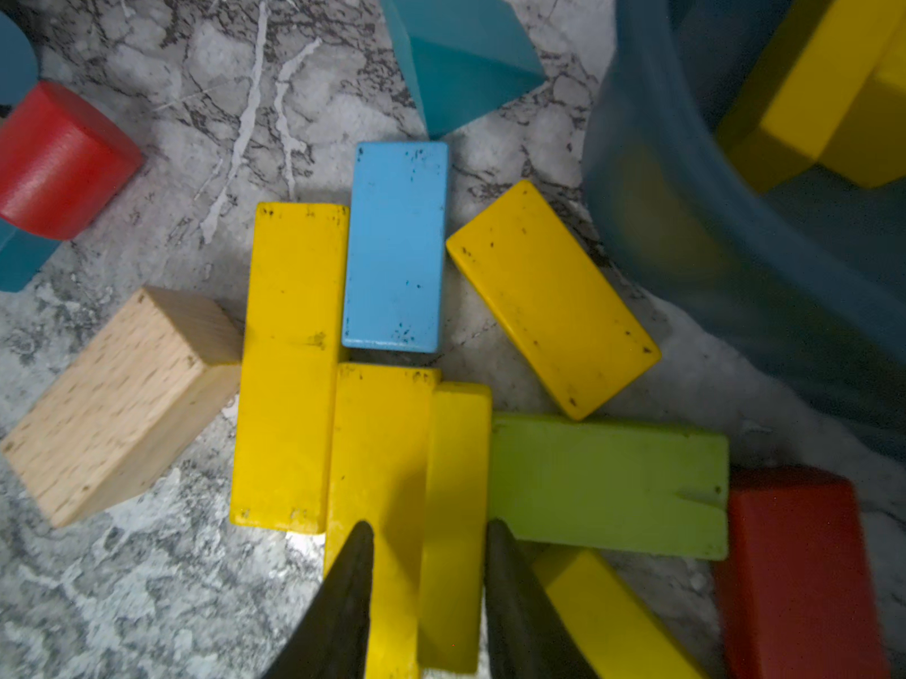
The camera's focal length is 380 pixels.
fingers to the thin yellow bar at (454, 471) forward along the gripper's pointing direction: 6 millimetres
